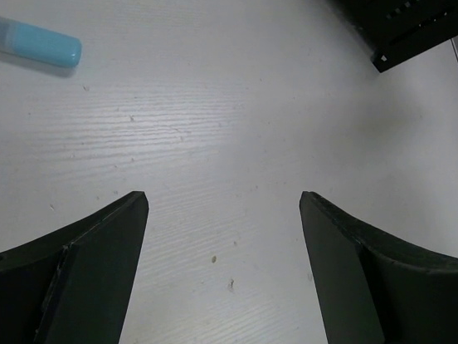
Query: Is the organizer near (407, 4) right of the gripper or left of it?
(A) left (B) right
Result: B
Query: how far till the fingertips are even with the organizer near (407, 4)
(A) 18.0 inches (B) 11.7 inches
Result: B
